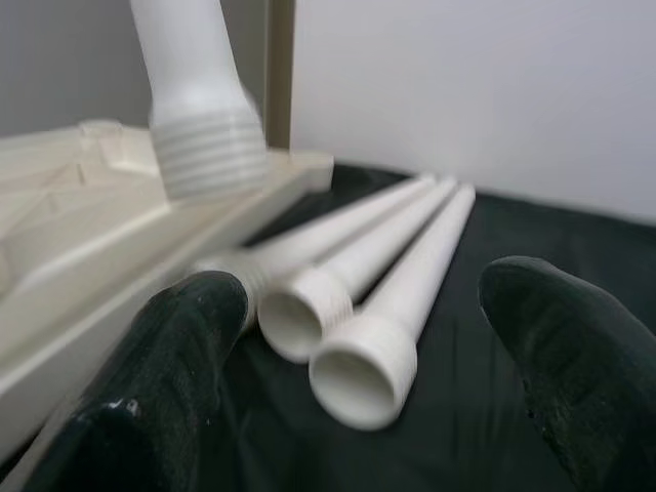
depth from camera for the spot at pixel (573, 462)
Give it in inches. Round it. 3
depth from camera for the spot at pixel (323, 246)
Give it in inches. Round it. 13
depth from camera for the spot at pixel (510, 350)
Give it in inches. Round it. 4
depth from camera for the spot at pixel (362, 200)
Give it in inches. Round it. 20
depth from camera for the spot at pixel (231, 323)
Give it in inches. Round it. 3
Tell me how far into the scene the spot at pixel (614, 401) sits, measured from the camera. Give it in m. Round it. 0.06
